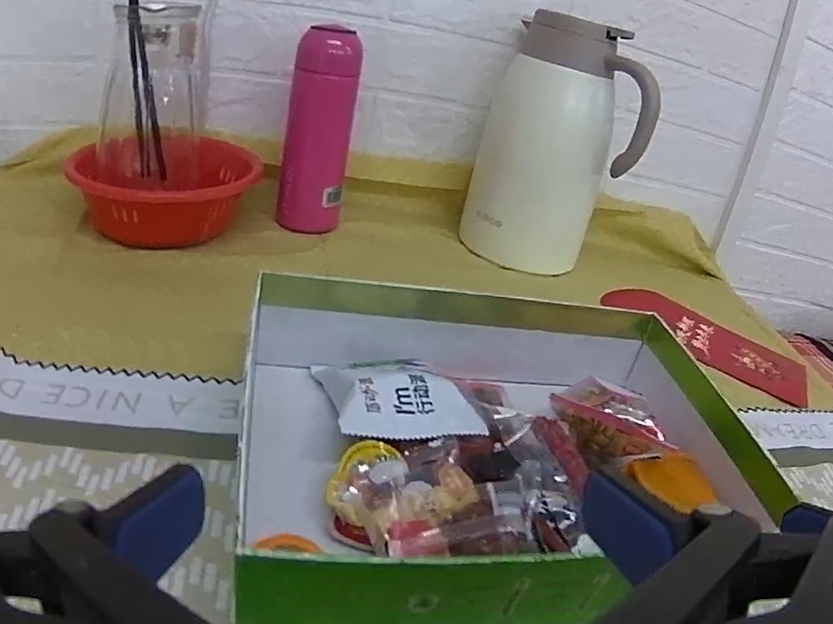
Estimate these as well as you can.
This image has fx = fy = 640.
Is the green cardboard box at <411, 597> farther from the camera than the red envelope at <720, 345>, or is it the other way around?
the red envelope
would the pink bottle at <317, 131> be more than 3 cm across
yes
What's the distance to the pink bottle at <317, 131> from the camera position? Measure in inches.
22.4 in
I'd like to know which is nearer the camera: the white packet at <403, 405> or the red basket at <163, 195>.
the white packet
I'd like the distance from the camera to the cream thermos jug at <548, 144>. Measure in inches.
22.7 in
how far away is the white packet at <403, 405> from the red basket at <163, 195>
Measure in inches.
10.7 in
